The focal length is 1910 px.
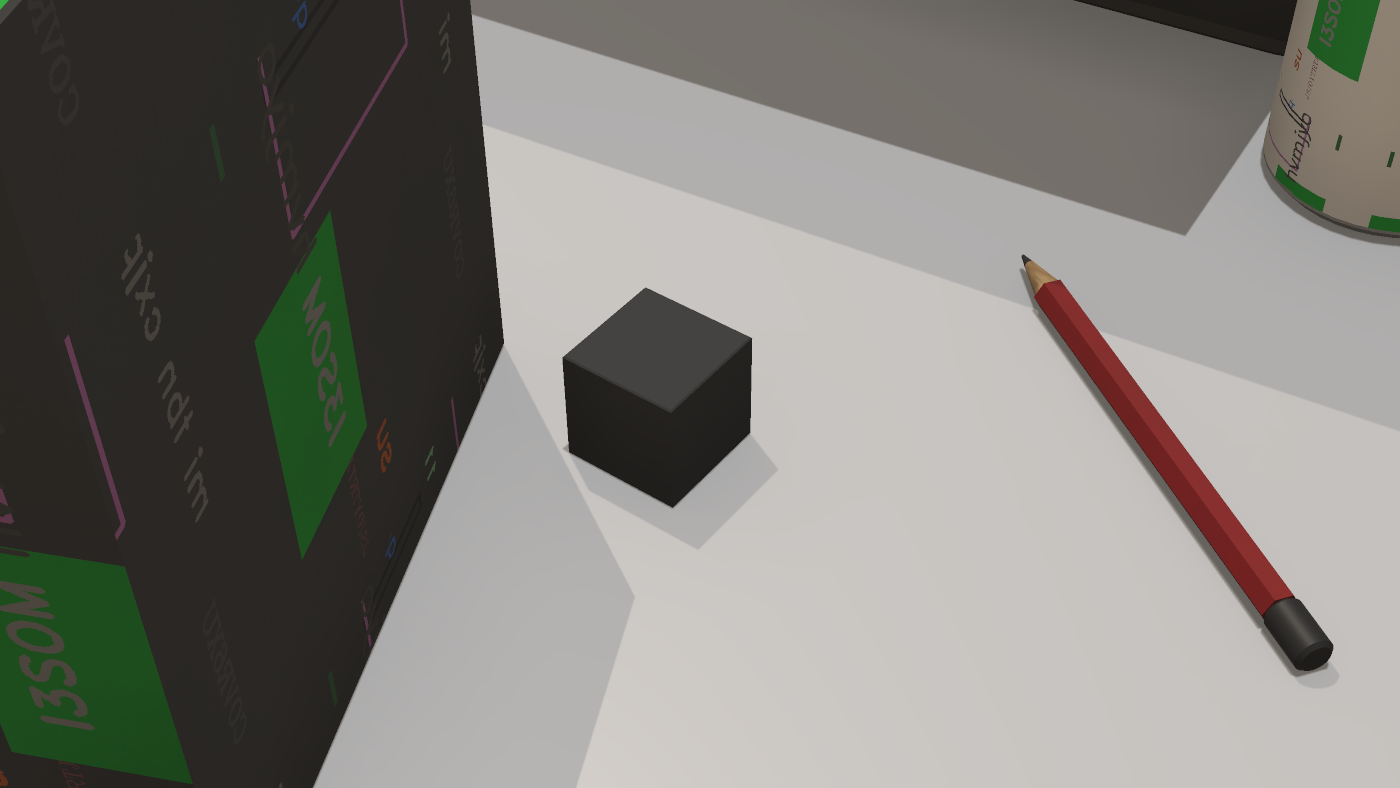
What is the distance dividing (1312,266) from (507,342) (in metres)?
0.216

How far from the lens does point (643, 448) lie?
1.442ft

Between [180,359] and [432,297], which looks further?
[432,297]

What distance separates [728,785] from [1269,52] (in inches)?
12.56

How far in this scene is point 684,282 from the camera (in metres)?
0.507

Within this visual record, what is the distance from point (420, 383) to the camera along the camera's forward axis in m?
0.423

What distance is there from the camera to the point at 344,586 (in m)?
0.390

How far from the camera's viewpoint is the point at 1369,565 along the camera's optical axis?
0.432 meters

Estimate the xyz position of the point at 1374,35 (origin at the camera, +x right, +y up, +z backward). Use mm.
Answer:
(170, 91, -481)

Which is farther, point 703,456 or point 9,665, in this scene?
point 703,456

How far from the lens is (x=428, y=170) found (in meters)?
0.407

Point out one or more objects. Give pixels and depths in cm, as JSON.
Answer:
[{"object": "pencil", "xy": [1184, 477], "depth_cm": 44.1}]

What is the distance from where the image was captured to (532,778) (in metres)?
0.391

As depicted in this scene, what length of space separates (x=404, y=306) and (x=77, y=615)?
0.123 m

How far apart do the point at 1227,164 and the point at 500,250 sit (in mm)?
209

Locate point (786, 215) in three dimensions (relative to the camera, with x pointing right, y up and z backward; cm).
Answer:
(2.4, 5.0, -52.8)

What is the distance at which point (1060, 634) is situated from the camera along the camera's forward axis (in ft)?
1.371

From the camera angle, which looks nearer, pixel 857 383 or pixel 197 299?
pixel 197 299
